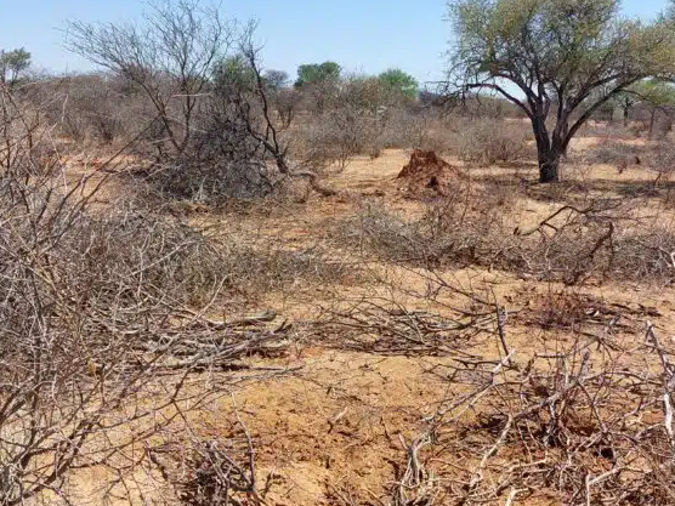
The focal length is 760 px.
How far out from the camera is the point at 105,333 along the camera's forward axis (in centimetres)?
336

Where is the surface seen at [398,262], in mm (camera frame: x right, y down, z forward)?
(694, 110, 8484)

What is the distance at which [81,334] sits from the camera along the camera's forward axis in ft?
8.62

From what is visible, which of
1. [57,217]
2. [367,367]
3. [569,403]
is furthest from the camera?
[367,367]

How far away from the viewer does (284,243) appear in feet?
30.3

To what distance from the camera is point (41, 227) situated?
280cm

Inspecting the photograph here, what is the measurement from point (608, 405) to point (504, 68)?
543 inches

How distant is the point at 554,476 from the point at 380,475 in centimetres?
88

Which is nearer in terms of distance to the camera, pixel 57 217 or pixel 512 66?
pixel 57 217

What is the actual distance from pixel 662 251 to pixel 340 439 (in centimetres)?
572

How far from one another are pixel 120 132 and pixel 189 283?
982cm

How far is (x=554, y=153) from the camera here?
55.6 feet

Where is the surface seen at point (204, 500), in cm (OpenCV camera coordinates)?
(-61, 114, 351)

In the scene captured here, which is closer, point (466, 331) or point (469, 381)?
point (469, 381)

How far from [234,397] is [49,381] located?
2077 millimetres

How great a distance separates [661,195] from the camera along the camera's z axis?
47.4ft

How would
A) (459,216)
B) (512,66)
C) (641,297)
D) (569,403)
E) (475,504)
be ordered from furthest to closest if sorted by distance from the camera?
(512,66) > (459,216) > (641,297) > (569,403) > (475,504)

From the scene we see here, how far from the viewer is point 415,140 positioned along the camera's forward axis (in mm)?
24909

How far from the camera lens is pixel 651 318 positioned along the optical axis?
261 inches

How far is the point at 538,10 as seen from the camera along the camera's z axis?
16559 mm

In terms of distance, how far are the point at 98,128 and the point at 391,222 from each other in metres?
7.42

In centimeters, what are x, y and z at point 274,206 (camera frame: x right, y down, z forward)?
(-100, -74, 1239)

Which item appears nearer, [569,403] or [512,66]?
[569,403]
